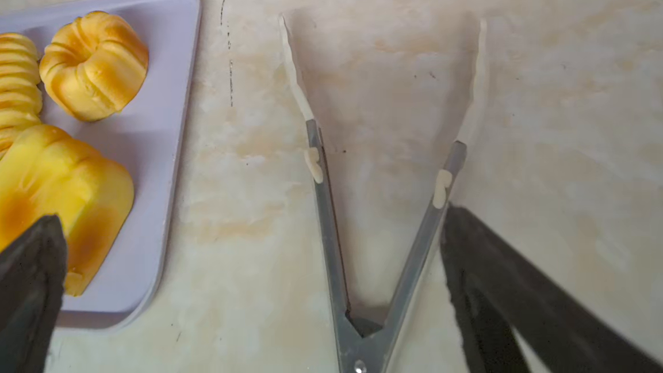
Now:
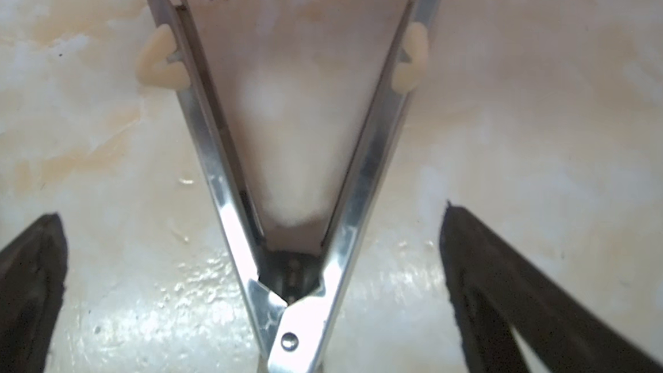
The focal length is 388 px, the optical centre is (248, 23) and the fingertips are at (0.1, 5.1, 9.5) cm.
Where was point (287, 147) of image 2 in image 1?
[370, 250]
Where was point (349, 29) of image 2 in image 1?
[412, 182]
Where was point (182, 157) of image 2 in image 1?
[303, 239]
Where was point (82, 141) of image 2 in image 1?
[246, 216]
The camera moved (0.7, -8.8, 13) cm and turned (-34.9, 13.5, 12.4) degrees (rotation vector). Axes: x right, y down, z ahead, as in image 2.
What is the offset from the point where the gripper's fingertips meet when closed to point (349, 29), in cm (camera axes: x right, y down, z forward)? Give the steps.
Same point in image 1: (412, 182)
Lens distortion: small, but non-square pixels can throw off triangulation
Depth by eye ≈ 14.2 cm
Right of the camera = (x - centre x) × depth / focal length = (349 - 248) × 14.2 / 388 = 3.7 cm
Down from the camera = (y - centre y) × depth / focal length = (29 - 23) × 14.2 / 388 = 0.2 cm
From the fingertips = (right, down, depth) - fingertips = (3.7, 0.2, 14.2) - (0.1, 5.1, 9.5) = (3.6, -4.9, 4.7) cm
Is that point where the fingertips would close? no
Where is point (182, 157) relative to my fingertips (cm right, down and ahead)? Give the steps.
Same point in image 1: (303, 239)
Lens distortion: small
With the camera's turn undone = (303, 239) rotated by (34.9, -13.5, -12.4) degrees = (223, -21)
Shift in y = -21 - 157 = -178 px
Pixels from centre = -21 - 23 = -44 px
Depth = (focal length × move down - pixels from centre × move ahead) / shift = (388 × (-8.8) - (-44) × 13) / (-178) = (-3414.4 - (-572)) / (-178) = -2842.4 / (-178) = 16.0 cm
Right of the camera ≈ -2.7 cm
Down from the camera ≈ 5.2 cm
From the fingertips = (right, down, depth) - fingertips = (-2.7, 5.2, 16.0) - (0.1, 5.1, 9.5) = (-2.8, 0.1, 6.5) cm
Is that point where the fingertips would close? no
